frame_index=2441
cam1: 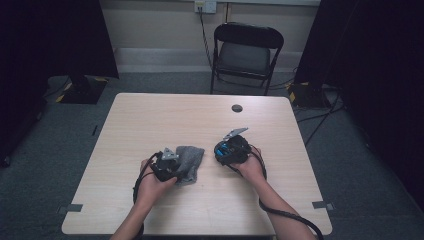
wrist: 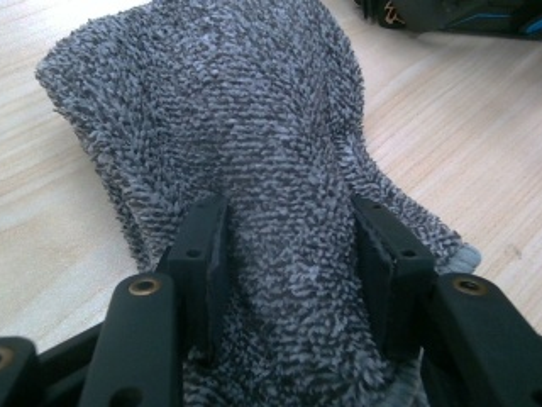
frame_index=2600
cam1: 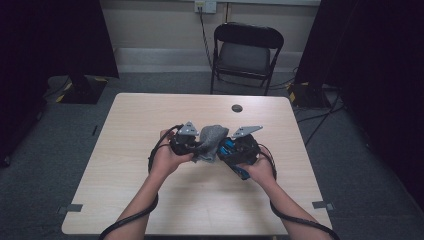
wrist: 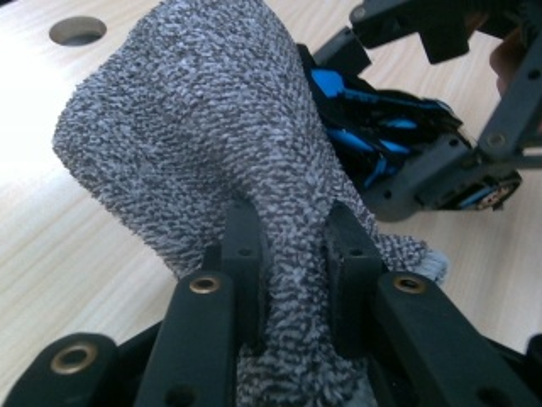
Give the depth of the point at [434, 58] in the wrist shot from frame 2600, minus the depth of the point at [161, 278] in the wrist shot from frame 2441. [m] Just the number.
0.106
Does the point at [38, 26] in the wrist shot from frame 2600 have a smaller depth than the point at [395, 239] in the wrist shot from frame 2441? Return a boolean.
false
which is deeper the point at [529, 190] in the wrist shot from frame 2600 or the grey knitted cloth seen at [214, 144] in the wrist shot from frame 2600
point at [529, 190] in the wrist shot from frame 2600
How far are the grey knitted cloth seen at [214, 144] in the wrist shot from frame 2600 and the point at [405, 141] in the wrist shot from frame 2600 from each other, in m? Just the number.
0.092
